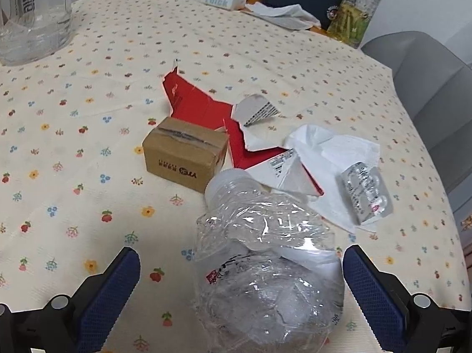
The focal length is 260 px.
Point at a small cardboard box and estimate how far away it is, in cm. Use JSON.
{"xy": [185, 157], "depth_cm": 14.4}
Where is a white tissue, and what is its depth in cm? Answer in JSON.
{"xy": [336, 157], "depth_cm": 20.7}
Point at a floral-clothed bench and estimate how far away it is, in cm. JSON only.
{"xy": [32, 202], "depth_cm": 12.3}
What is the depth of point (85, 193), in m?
0.14
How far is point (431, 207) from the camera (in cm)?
22.4
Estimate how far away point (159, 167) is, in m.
0.16
